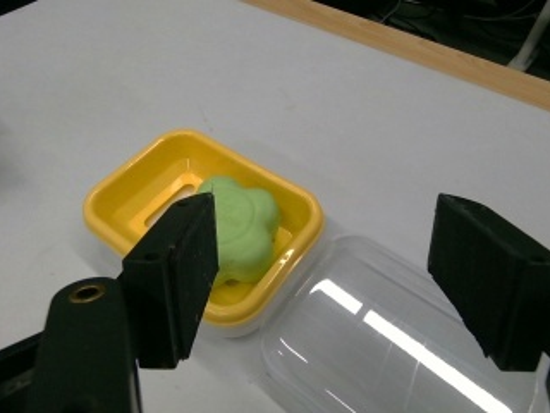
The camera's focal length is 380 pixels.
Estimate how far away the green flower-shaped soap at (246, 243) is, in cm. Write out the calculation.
True size ≈ 5.8 cm
Edges: (235, 182), (253, 282)
Size in pixels = √((253 - 235)² + (282 - 182)²) = 102 px
Distance = focal length × true size / size in pixels = 380 × 5.8 / 102 = 21.6 cm
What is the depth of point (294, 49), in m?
0.378
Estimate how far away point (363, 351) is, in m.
0.202
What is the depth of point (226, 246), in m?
0.192
